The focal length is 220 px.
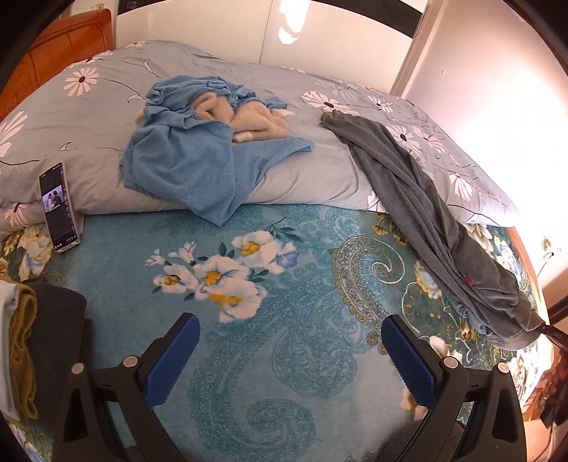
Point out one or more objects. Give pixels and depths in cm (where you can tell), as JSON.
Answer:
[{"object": "grey garment", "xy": [424, 210], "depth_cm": 37.7}, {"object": "bed", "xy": [285, 338], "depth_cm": 25.7}, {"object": "quilt", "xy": [106, 117]}]

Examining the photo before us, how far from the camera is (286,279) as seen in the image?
1.008 feet

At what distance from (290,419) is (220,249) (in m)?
0.258

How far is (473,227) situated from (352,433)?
2.098ft

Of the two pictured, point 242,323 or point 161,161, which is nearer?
point 242,323

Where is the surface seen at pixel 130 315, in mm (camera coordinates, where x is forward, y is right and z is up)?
(236, -216, -112)

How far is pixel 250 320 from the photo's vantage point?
26.6cm

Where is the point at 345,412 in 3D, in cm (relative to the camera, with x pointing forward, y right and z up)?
(20.1, 7.9, -22.9)

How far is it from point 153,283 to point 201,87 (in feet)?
1.207

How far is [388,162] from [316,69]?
1.182 meters

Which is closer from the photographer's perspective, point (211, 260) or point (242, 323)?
point (242, 323)

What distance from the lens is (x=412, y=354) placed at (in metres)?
0.069

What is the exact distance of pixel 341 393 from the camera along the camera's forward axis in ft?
0.713

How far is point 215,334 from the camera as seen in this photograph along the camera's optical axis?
0.248 m

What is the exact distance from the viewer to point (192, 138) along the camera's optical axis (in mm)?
328

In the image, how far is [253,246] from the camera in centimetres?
33.1

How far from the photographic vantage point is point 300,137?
464mm

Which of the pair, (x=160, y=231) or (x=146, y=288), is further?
(x=160, y=231)
